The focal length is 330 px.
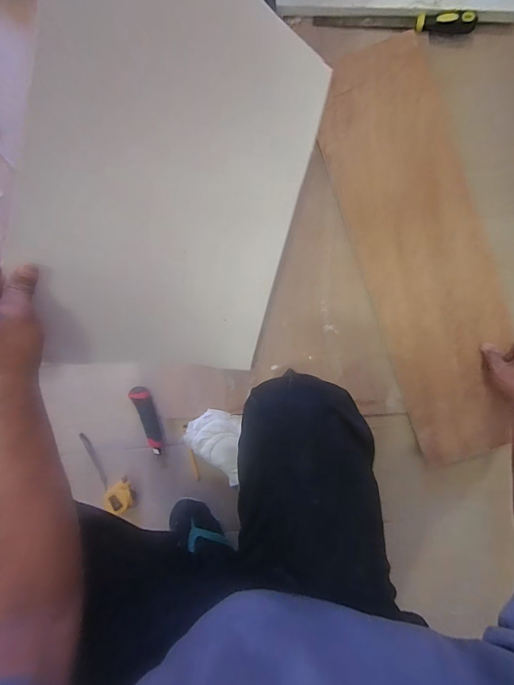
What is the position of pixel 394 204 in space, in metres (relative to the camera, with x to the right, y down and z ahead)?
(0.271, -0.271, 0.647)

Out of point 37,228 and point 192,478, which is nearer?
point 37,228

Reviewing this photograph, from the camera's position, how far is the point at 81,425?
708 mm

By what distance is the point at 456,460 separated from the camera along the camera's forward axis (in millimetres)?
647

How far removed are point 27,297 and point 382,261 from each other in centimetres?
58.4

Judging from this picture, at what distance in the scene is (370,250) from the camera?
652 mm

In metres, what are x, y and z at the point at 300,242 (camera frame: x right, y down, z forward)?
(0.088, -0.203, 0.663)

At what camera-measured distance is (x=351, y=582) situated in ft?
1.146

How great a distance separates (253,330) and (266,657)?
1.429ft

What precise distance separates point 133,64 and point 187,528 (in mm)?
764

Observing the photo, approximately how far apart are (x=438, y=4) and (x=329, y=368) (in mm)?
728

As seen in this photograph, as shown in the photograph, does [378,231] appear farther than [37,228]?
Yes

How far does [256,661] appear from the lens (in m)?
0.253

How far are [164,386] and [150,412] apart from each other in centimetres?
7.5

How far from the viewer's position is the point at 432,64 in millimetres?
642

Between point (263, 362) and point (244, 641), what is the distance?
1.490ft

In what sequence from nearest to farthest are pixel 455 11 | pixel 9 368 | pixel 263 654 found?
pixel 263 654 → pixel 9 368 → pixel 455 11

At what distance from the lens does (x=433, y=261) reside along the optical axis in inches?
25.11

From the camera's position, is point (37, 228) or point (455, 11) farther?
point (455, 11)

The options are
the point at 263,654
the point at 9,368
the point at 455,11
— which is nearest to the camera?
the point at 263,654

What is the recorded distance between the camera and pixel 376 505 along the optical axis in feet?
1.297

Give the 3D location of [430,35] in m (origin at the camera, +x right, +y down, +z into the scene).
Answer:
(0.338, -0.598, 0.640)

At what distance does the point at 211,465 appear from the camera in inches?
27.15
